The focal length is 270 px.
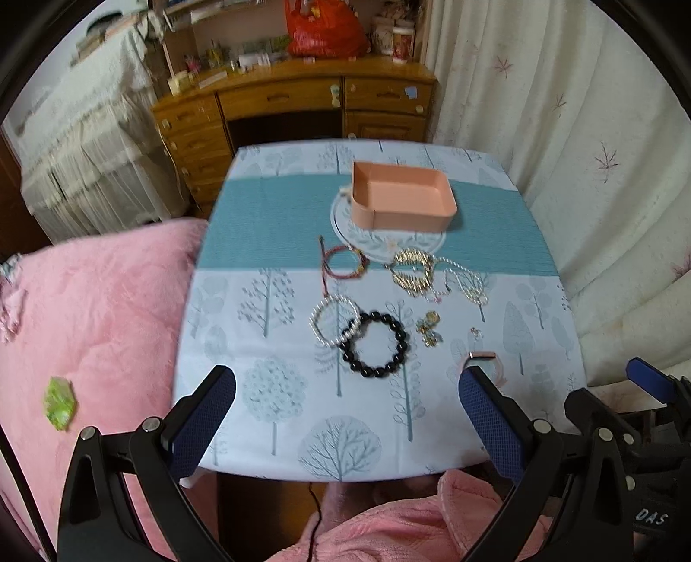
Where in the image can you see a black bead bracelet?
(374,344)

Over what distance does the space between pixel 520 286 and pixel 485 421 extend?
39.3 centimetres

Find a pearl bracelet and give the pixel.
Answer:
(331, 319)

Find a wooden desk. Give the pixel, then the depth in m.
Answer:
[298, 103], 0.823 m

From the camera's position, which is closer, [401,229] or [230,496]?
[401,229]

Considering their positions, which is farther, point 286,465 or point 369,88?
point 369,88

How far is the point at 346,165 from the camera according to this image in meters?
0.513

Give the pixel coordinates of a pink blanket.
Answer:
(87, 324)

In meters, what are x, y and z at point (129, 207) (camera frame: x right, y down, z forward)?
(-1.202, -0.480, 1.068)

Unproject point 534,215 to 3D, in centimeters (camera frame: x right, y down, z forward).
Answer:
(41.8, -17.1, 45.6)

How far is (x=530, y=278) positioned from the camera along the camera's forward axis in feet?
1.276

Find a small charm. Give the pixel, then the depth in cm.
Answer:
(428,329), 35.1 cm

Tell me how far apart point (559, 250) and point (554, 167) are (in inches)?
6.64

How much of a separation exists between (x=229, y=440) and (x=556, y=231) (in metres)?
0.658

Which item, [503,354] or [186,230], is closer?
[503,354]

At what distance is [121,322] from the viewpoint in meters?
0.491

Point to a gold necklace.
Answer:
(412, 269)

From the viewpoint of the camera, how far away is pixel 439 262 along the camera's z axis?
0.401 metres

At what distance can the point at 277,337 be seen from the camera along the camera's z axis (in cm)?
34.8

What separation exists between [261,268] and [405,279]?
0.220 metres

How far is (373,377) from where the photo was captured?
32.4 centimetres

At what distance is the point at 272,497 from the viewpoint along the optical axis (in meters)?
0.720

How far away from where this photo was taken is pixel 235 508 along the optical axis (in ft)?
2.226
